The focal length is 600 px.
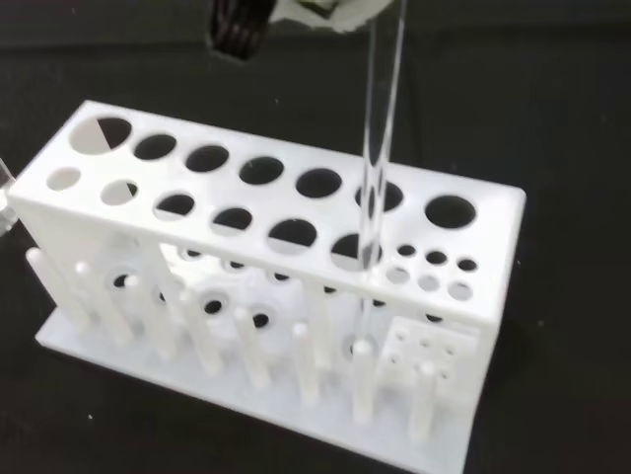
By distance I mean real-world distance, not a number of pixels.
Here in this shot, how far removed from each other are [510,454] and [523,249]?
0.400 ft

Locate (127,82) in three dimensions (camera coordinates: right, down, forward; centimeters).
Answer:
(-15.0, -12.2, 47.7)

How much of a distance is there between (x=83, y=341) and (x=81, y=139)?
4.21 inches

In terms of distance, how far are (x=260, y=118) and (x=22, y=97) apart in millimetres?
193

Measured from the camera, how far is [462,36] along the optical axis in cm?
48.7

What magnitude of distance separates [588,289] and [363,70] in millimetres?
237

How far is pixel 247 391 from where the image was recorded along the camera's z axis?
301 millimetres

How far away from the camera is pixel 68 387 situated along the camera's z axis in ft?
1.035

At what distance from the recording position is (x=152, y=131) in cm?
30.3

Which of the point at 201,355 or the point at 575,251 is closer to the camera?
the point at 201,355

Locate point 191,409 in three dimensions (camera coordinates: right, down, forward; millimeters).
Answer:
(-63, 86, 303)

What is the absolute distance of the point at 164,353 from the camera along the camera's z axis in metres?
0.311

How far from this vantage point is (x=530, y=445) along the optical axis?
282 mm

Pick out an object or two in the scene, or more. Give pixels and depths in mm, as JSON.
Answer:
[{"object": "rod", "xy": [381, 149], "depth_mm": 184}]

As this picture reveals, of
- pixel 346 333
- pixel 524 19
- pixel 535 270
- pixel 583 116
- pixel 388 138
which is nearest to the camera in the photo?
pixel 388 138

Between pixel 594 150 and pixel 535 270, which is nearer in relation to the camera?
pixel 535 270

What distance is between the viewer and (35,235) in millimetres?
303

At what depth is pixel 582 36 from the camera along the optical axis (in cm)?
47.7
